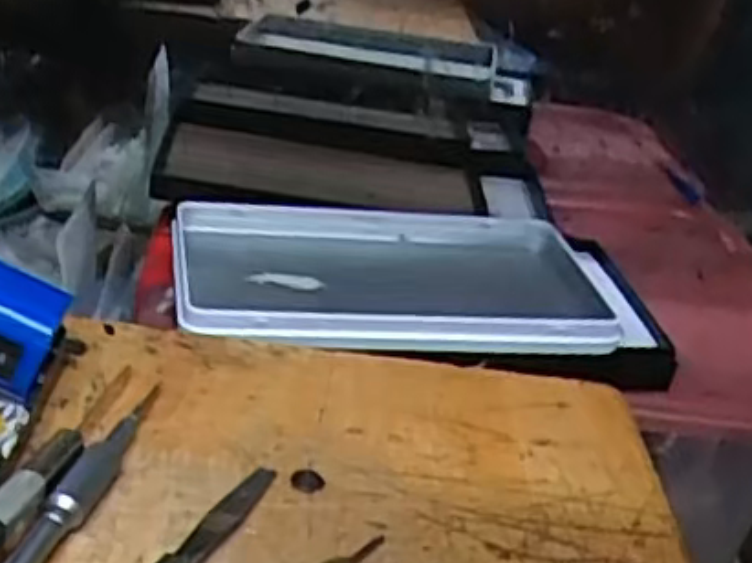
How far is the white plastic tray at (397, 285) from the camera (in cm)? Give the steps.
Endpoints: (176, 274), (603, 296)
Real span ≈ 18.8 cm
Span in the image = √((603 − 176)² + (296 − 274)²) = 428 px
Focal length ≈ 1060 px
Depth = focal length × real span / span in the image = 1060 × 18.8 / 428 = 46.6 cm
